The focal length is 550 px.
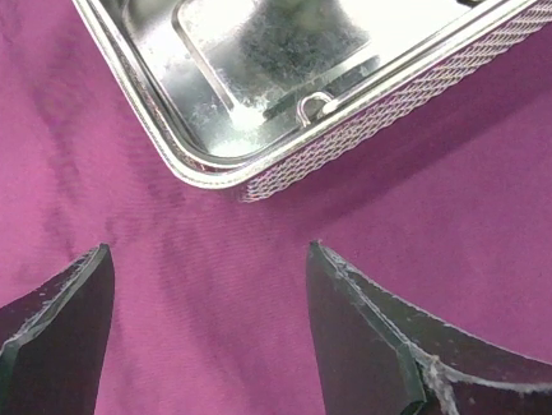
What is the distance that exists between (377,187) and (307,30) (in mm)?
96

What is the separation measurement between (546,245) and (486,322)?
46 mm

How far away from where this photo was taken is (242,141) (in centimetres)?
29.6

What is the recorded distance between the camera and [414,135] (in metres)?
0.29

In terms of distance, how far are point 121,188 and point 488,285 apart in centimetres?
19.2

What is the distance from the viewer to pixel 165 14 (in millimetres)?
319

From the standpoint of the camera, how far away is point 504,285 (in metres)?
0.27

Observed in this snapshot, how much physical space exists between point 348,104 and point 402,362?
0.16 metres

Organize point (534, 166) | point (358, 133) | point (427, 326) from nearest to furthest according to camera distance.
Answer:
point (427, 326), point (358, 133), point (534, 166)

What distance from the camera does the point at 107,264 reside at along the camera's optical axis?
5.23 inches

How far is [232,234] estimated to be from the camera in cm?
28.6

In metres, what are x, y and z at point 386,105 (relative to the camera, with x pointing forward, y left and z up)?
(0.249, -0.048, 0.045)

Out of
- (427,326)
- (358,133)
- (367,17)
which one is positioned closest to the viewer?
(427,326)

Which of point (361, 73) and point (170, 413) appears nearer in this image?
point (170, 413)

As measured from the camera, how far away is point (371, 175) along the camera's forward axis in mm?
289

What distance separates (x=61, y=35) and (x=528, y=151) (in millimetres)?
270

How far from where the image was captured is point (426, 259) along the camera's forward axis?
276 mm

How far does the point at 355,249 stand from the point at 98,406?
5.91 inches

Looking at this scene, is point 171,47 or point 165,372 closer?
point 165,372

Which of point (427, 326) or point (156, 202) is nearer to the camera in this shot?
point (427, 326)

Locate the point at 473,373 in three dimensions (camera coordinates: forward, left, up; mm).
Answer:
(70, -24, -20)

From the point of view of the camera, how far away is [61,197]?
0.980 feet

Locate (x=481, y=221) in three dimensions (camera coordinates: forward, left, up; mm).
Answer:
(279, -98, -7)
